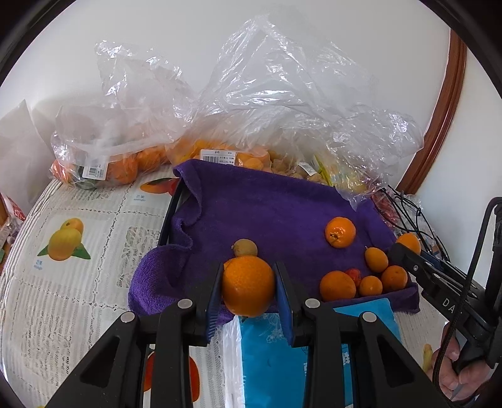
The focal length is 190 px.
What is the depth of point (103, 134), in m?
0.160
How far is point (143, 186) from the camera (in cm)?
24.9
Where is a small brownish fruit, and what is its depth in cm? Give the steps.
Location: (245, 247)
Opposite edges: (232, 248), (257, 247)
Apparent size = √((257 − 232)² + (248 − 247)²) = 25 px
True size ≈ 2.5 cm
Depth = focal length × true size ÷ apparent size = 190 × 2.5 ÷ 25 = 19.0 cm
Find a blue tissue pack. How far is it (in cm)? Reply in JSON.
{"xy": [282, 351], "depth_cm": 9.4}
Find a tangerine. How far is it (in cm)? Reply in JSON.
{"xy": [340, 232], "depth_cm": 23.2}
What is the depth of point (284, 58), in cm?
10.8
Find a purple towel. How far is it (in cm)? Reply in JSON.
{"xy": [267, 204], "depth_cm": 28.4}
